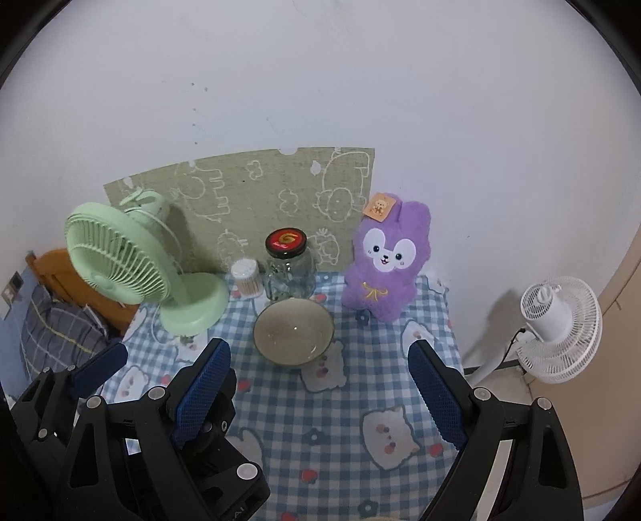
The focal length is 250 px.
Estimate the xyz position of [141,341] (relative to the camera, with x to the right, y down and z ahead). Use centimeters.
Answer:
(-38.9, 14.5, 42.6)

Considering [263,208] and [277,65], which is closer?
[277,65]

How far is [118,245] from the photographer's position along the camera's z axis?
232 mm

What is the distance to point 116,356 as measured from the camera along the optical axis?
0.13 metres

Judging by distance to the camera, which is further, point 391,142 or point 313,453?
point 391,142

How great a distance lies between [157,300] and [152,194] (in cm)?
18.9

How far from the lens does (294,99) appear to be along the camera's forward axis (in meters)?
0.30

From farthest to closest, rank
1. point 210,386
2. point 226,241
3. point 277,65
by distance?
point 226,241 → point 277,65 → point 210,386

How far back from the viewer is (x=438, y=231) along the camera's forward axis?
454 mm

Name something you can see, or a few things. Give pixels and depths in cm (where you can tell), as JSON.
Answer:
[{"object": "beige bowl", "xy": [295, 333], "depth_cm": 41.4}, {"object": "white floor fan", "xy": [557, 329]}, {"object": "green desk fan", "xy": [116, 257], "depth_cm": 23.6}, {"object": "blue checked tablecloth", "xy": [321, 413], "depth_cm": 33.9}]

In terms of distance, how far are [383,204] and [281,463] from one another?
440 millimetres

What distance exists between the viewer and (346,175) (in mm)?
392

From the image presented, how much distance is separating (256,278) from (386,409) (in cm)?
34.3

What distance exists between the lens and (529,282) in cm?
53.8

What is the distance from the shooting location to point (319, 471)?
27.2 centimetres

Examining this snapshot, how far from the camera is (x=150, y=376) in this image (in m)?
0.37

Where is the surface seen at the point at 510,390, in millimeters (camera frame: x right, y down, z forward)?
(1017, 615, 908)

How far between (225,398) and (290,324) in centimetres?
31.9
